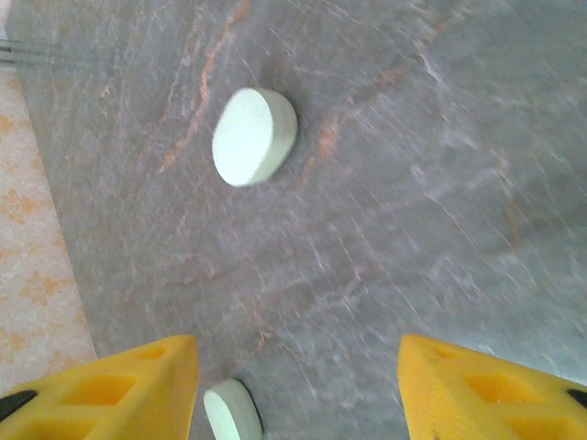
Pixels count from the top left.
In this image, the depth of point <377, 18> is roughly 6 inches.
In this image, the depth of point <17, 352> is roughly 23 inches.
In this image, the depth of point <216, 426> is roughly 11 inches.
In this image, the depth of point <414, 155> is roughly 6 inches.
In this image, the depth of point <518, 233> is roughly 5 inches.
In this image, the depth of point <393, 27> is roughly 6 inches.
